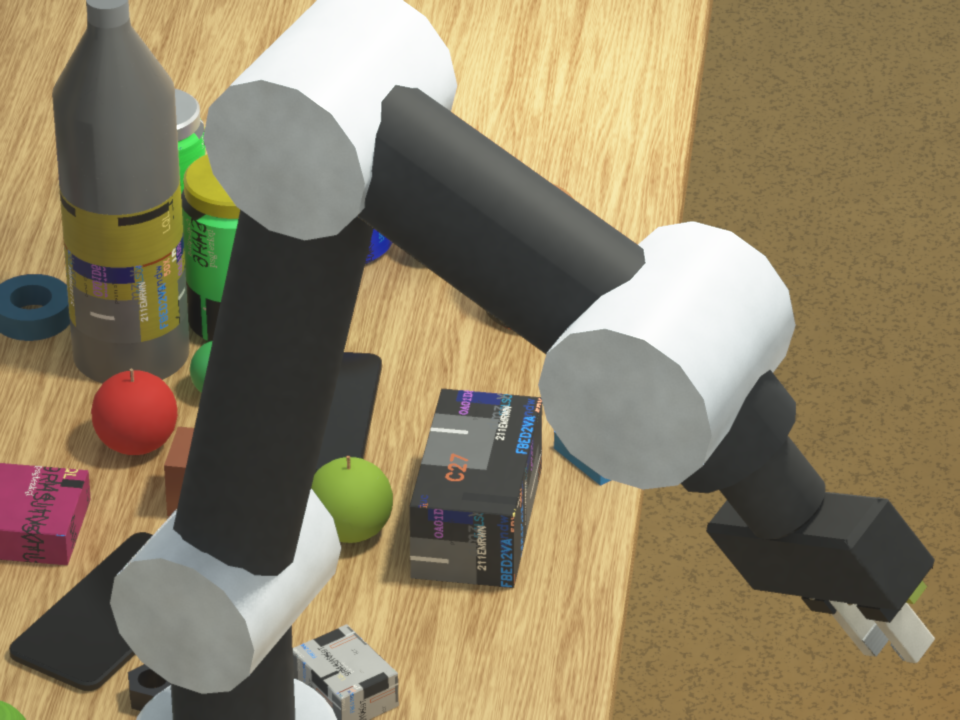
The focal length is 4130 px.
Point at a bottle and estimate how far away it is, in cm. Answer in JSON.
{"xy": [120, 202], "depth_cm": 297.3}
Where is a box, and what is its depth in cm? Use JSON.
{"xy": [476, 488], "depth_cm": 286.7}
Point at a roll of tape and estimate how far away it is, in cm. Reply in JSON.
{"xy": [37, 318], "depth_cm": 311.0}
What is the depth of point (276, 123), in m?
2.321
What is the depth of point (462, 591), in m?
2.880
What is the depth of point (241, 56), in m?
3.439
